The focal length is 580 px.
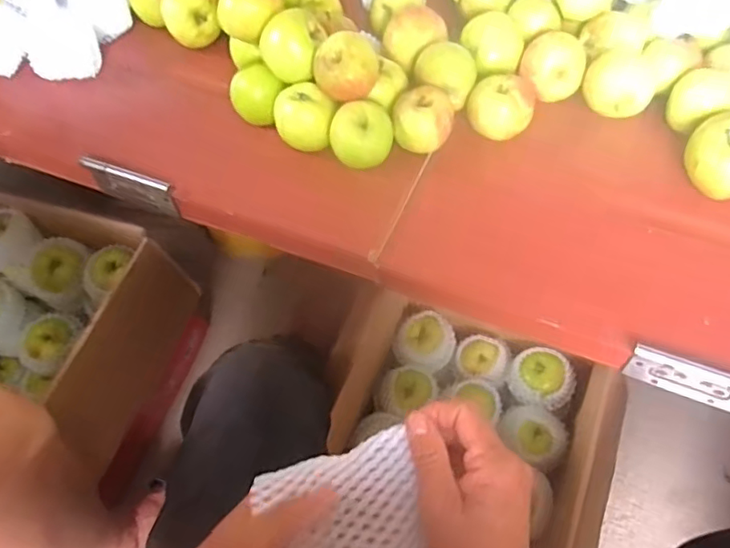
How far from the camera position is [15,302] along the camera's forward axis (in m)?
0.82

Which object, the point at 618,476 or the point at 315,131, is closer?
the point at 315,131

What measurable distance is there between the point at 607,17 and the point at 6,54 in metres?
0.66

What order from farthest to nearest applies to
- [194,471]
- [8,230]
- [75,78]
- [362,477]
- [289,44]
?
[8,230]
[75,78]
[289,44]
[194,471]
[362,477]

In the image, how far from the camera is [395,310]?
0.75 m

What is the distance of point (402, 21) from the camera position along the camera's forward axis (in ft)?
1.99

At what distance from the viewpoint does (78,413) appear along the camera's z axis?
0.69 m

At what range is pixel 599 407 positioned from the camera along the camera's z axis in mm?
601

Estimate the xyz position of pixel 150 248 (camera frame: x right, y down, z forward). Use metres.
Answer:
(-0.268, -0.030, 0.749)

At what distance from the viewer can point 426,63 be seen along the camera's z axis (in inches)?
23.54

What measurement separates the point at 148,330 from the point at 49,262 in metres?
0.17

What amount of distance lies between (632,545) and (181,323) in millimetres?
679

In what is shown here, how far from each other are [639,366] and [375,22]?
1.504 feet

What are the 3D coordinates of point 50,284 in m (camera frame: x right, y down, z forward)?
(-0.421, 0.017, 0.807)

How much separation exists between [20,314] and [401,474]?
2.316 feet

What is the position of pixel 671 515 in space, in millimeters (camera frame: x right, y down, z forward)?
(428, 337, 772)

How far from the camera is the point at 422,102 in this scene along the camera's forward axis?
1.820 feet

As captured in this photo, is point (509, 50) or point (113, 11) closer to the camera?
point (509, 50)

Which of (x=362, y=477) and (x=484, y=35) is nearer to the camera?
(x=362, y=477)

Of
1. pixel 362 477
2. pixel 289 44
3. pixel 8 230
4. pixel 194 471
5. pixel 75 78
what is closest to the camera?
pixel 362 477

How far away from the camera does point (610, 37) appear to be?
0.59 m

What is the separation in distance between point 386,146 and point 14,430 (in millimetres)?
378

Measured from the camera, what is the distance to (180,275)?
78.5 cm
